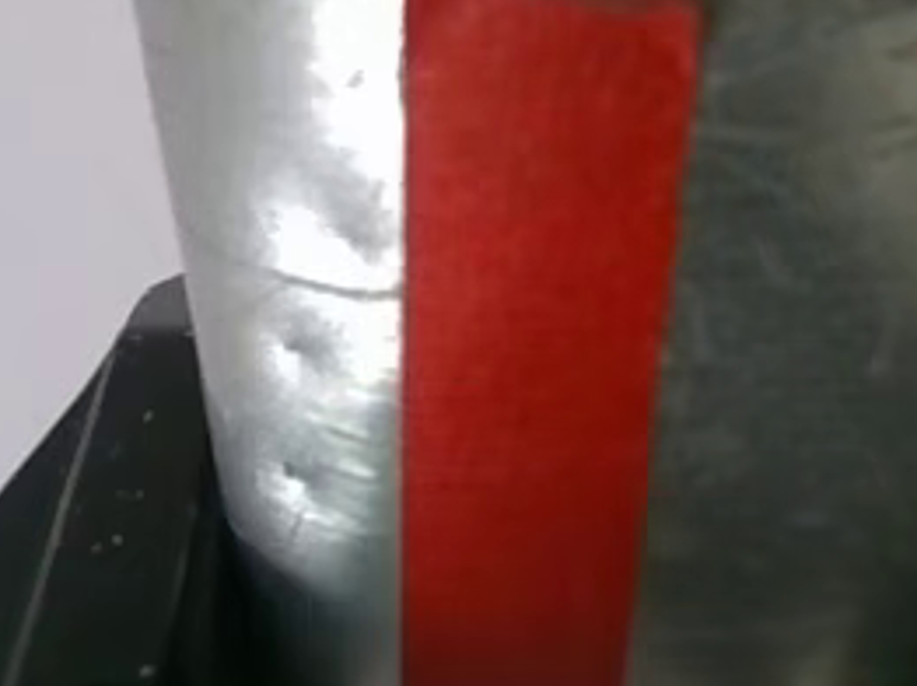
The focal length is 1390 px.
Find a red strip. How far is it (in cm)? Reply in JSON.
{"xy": [551, 43], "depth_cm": 5.4}
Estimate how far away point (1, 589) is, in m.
0.06
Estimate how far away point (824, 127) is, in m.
0.05
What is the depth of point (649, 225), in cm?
5.4
